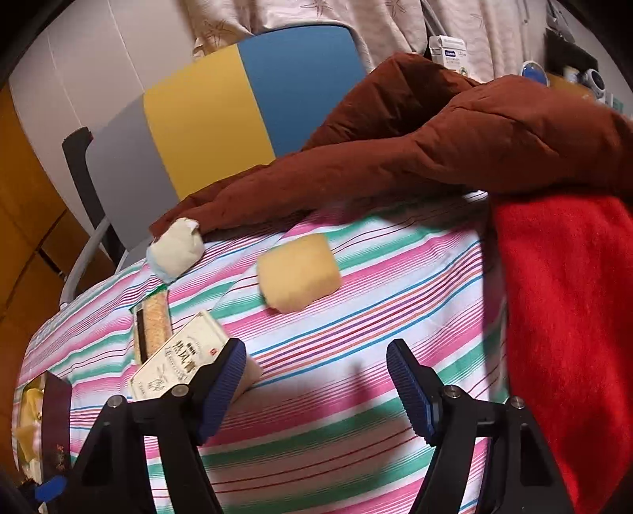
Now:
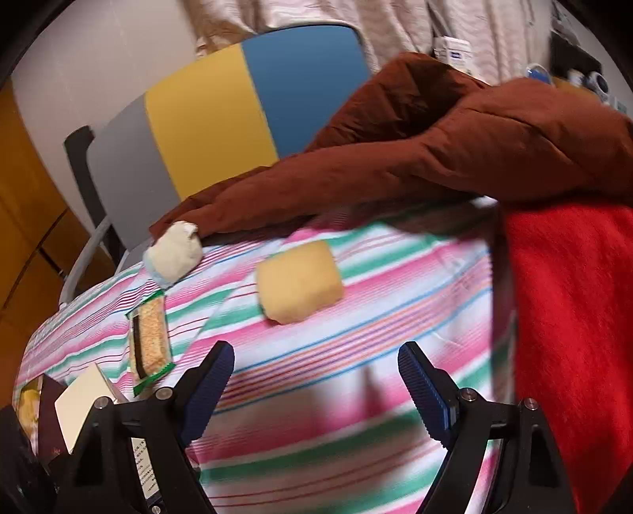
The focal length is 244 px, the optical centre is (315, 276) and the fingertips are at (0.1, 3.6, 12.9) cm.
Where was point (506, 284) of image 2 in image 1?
[497, 272]
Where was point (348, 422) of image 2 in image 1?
[346, 407]
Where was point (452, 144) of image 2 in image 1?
[442, 140]
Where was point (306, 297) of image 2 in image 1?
[306, 287]
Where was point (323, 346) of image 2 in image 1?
[322, 333]
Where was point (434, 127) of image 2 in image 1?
[426, 125]
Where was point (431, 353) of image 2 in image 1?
[425, 339]
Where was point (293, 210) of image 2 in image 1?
[292, 205]
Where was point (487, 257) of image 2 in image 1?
[478, 247]
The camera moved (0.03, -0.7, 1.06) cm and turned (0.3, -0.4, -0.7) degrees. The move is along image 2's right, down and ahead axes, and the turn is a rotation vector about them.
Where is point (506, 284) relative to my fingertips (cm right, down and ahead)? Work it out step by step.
Match in image 1: (497, 272)
Lens distortion: too large to triangulate
Depth by eye ≈ 16.0 cm
Right of the camera ≈ 16.4 cm
Down from the camera ≈ 0.7 cm
Offset = (right, down, depth) - fingertips = (16.4, 0.7, 16.0) - (0.1, 3.6, 12.9) = (16.3, -2.9, 3.1) cm
Between the fingers? no
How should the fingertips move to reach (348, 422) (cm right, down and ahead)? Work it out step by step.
Match in image 1: (346, 407)
Lens distortion: too large to triangulate
Depth by eye ≈ 14.0 cm
Right of the camera ≈ 2.2 cm
Down from the camera ≈ 9.8 cm
Offset = (right, down, depth) - fingertips = (2.2, 9.8, 14.0) - (0.1, 3.6, 12.9) = (2.1, 6.2, 1.1) cm
Between the fingers? no
